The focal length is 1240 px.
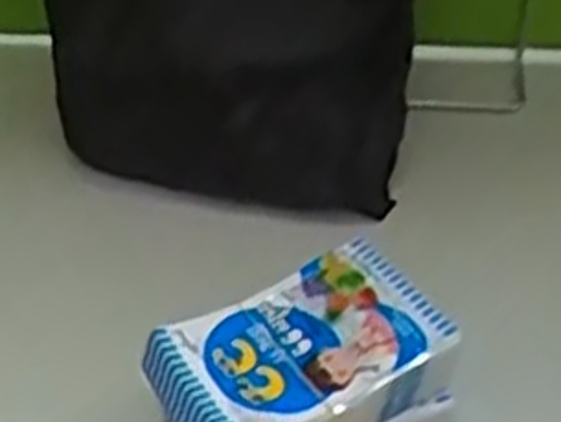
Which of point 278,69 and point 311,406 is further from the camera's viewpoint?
point 278,69

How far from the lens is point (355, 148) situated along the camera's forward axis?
61.0 cm

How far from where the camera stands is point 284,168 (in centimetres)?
60.7

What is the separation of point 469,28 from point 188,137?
0.716 ft

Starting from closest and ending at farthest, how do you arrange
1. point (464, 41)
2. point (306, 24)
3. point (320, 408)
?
point (320, 408) → point (306, 24) → point (464, 41)

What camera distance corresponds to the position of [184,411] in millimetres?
482

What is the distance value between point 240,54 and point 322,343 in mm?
163

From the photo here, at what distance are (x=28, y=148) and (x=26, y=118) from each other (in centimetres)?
1.9

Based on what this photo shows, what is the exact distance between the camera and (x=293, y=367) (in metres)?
0.493

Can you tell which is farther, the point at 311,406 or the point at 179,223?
the point at 179,223

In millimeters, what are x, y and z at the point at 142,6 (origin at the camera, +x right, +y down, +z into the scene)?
(-68, -101, 605)

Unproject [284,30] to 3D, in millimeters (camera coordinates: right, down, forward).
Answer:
(2, -86, 587)

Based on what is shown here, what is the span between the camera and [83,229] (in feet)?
2.010

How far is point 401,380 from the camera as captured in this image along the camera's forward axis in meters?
0.501

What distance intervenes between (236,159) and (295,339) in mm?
134

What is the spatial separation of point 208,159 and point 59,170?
0.081 meters

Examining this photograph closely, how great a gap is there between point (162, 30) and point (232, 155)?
71 mm

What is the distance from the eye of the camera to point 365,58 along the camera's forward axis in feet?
1.984

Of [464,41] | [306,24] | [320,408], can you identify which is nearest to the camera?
[320,408]

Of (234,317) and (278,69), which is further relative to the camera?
(278,69)

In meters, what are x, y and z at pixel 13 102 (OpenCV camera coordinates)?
(-0.144, -0.058, 0.657)

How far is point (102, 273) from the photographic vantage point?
0.605 m

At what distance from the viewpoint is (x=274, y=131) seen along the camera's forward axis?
1.981ft
